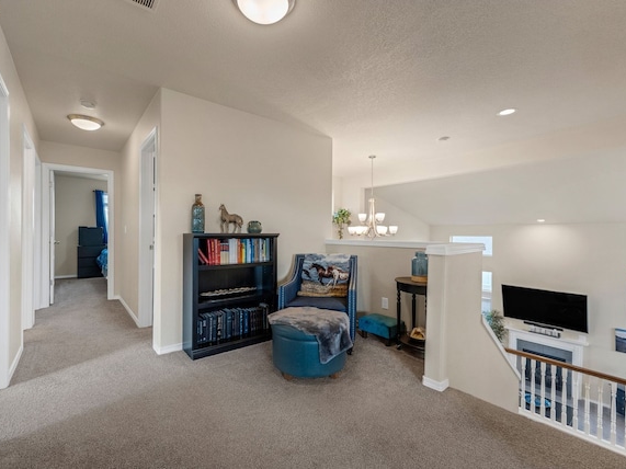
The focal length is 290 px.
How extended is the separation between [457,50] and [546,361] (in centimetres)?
288

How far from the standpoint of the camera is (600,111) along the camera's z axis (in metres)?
3.40

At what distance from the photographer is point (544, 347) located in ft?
23.2

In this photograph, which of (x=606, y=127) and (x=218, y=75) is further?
(x=606, y=127)

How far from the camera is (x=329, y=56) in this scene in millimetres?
2268

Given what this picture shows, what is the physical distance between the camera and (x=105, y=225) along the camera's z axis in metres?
7.12

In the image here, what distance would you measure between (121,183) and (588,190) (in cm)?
754

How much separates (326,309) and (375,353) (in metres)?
0.66

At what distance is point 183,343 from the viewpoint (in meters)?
2.78

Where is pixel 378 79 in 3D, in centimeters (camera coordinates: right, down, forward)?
(57, -137, 263)

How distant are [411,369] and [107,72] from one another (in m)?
3.62

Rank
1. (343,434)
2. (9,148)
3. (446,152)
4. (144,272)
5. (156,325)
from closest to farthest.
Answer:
(343,434) < (9,148) < (156,325) < (144,272) < (446,152)

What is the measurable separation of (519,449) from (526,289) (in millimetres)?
6325

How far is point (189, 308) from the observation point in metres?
2.66

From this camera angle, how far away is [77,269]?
22.0ft

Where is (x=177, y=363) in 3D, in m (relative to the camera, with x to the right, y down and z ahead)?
(-1.19, 1.12, 2.51)

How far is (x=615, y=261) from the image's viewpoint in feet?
19.0

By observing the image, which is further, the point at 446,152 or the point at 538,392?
the point at 538,392

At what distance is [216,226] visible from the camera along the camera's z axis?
9.94ft

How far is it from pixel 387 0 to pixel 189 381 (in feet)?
9.48

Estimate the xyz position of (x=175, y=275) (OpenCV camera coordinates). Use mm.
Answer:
(-1330, 397, 2786)

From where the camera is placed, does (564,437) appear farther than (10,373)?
No

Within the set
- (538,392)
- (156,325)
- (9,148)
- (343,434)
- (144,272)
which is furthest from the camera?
(538,392)
